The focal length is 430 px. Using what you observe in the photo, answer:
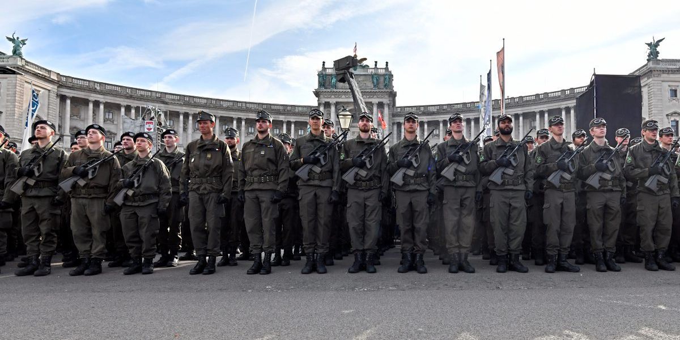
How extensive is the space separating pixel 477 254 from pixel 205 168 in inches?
248

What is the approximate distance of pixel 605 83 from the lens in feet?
43.0

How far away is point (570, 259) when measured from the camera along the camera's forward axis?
852 cm

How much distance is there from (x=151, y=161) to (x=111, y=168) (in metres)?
0.74

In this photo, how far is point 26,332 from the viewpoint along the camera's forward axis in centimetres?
387

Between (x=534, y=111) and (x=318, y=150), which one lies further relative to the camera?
(x=534, y=111)

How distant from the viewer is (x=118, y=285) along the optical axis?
6164mm

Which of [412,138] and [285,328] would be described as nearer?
[285,328]

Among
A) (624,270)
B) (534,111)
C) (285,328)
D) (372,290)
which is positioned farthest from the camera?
(534,111)

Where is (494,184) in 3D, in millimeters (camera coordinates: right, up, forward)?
(2607, -243, 7234)

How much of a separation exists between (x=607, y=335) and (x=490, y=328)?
37.2 inches

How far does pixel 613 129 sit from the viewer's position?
1329 centimetres

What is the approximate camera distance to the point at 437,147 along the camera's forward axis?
7938 mm

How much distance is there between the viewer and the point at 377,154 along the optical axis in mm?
7469

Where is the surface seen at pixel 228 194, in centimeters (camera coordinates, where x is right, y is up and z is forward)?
(-189, -41, 730)

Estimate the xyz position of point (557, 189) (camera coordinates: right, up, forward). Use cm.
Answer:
(362, -33, 716)

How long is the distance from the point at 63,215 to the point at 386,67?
70.0m

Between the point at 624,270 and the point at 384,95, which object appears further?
the point at 384,95

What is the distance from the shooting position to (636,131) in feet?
44.1

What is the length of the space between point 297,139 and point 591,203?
5165 mm

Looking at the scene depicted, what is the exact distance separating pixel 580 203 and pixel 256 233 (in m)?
5.88

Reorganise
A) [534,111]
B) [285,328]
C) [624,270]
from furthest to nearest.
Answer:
[534,111]
[624,270]
[285,328]

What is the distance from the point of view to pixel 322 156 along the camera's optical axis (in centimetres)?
723
